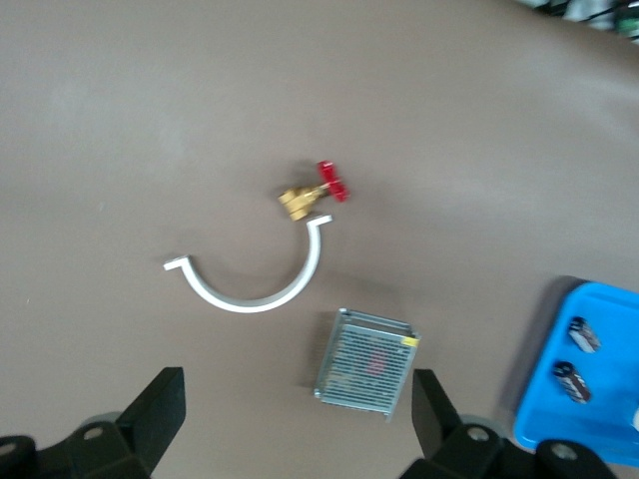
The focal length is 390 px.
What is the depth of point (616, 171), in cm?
52.7
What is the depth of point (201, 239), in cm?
46.4
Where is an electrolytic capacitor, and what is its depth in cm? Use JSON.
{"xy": [580, 329], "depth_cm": 53.4}
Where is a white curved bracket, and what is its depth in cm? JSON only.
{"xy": [207, 293], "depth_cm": 45.6}
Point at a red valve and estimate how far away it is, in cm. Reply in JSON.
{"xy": [333, 184], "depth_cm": 43.4}
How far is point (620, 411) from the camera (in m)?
0.611
